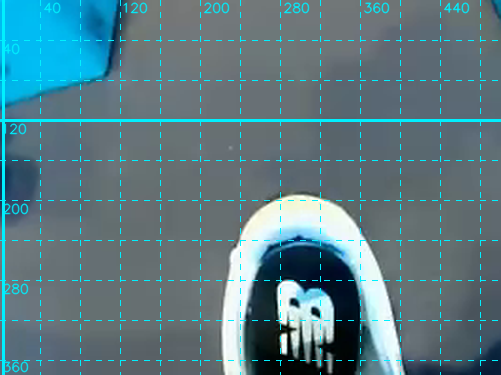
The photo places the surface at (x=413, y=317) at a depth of 25.3 centimetres.
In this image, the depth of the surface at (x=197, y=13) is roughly 37.0 centimetres.
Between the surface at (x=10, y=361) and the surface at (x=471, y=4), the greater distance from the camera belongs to the surface at (x=471, y=4).
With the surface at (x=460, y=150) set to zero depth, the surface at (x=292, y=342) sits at -9.3 centimetres.
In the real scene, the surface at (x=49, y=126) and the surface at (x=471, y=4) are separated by 45.0 centimetres, point to point.
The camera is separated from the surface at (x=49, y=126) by 34.9 centimetres.
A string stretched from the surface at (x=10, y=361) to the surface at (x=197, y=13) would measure 37.4 centimetres.
